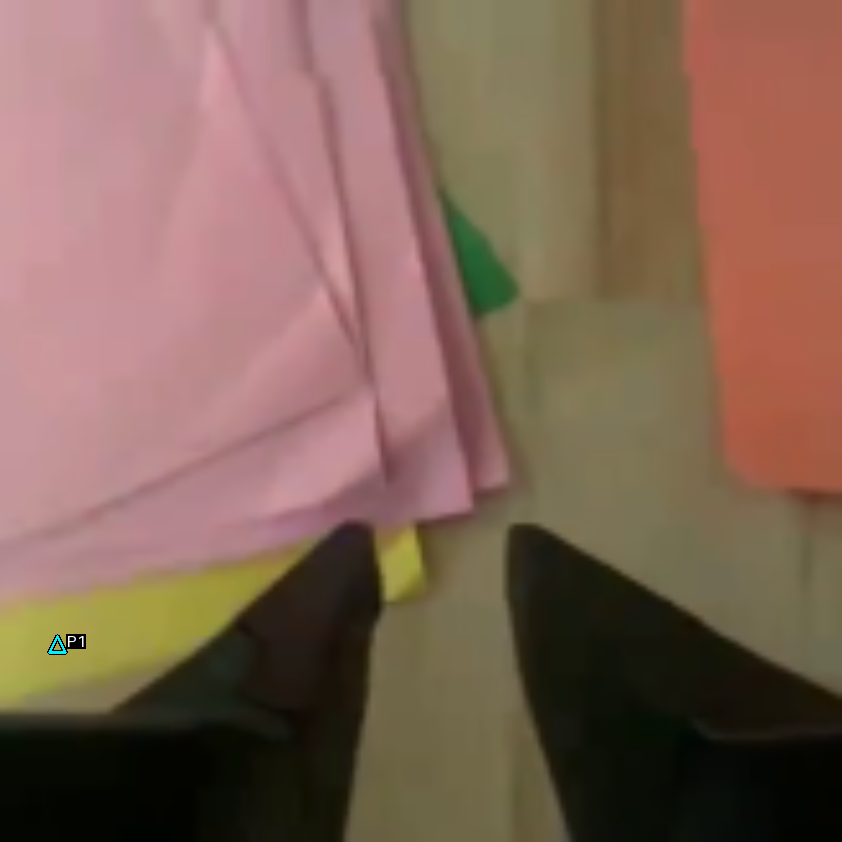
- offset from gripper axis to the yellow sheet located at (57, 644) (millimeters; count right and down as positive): [-70, +34]
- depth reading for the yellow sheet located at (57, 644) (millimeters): 146
